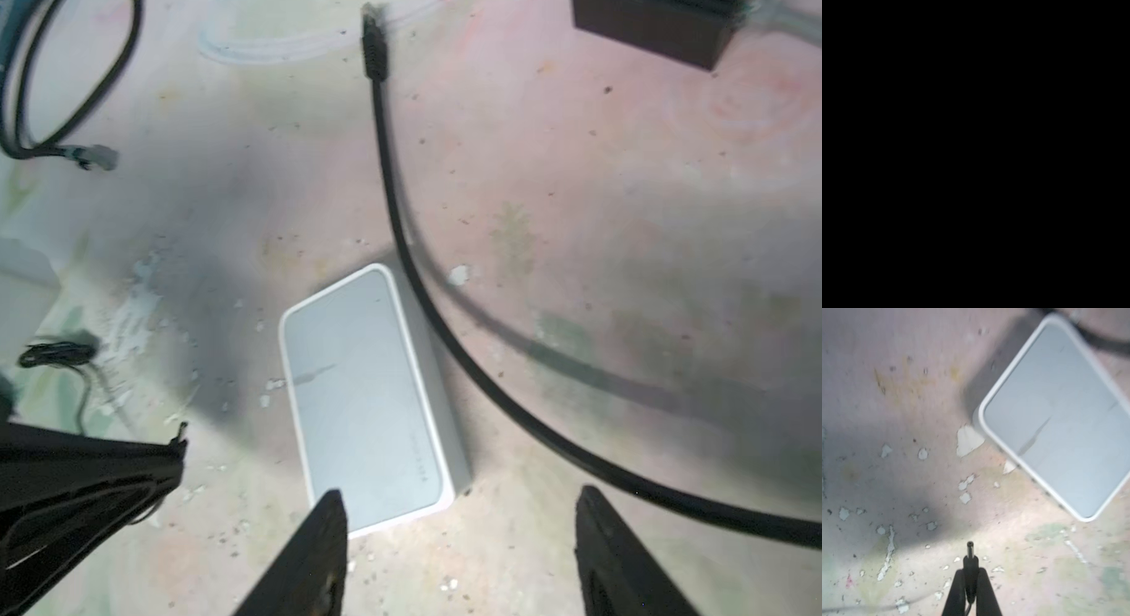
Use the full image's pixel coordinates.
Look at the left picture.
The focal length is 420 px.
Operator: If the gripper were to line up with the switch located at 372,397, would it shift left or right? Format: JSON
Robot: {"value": "left"}
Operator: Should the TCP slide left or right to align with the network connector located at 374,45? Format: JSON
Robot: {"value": "left"}
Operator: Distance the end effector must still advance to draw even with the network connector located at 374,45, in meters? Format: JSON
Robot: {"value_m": 0.208}
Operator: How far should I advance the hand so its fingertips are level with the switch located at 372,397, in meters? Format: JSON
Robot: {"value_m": 0.081}
